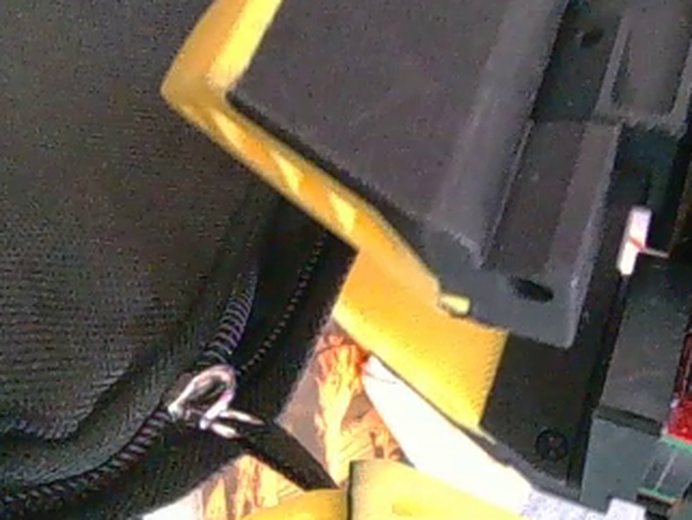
**Figure out whether point (x=311, y=83) or point (x=89, y=499) is nearer the camera.**
point (x=311, y=83)

**Distance, point (x=339, y=311) to point (x=473, y=83) (cm)? Just the number.**
9.3

**Quick check: how far is point (x=311, y=83) from point (x=501, y=61) (cm)? Just the number.**
2.2

**how far is it point (x=89, y=499) to point (x=393, y=132)
I need it in cm. Just the number.**
10.4

**From the viewpoint of this shot, is point (x=374, y=91) under 4 cm away? Return a boolean.**
false

**Assess if point (x=339, y=311) is at a larger distance from the camera than point (x=473, y=83). Return a boolean.**
true

